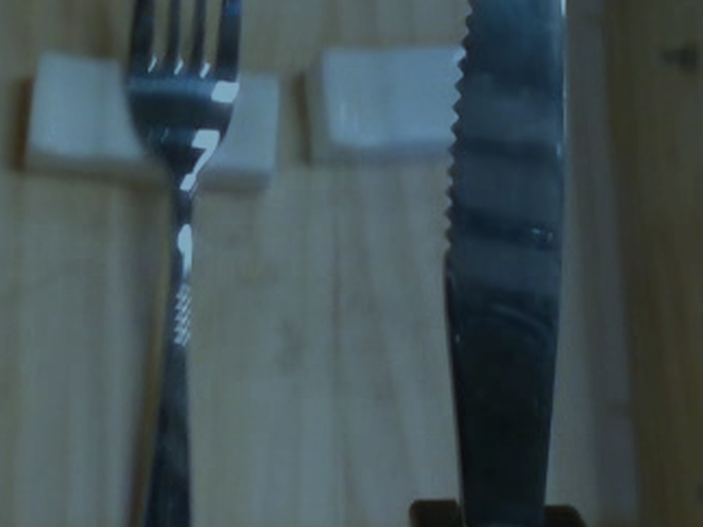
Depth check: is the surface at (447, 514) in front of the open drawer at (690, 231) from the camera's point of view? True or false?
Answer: true
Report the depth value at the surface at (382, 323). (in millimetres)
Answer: Depth: 405 mm.
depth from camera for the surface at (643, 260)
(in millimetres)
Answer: Around 420 mm.
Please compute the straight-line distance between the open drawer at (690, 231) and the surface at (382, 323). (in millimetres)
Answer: 94 mm
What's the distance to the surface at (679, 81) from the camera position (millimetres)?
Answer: Somewhere near 408 mm.
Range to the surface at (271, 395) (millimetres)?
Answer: It's roughly 390 mm from the lens.
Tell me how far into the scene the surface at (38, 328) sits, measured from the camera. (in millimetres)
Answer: 380 mm from the camera.
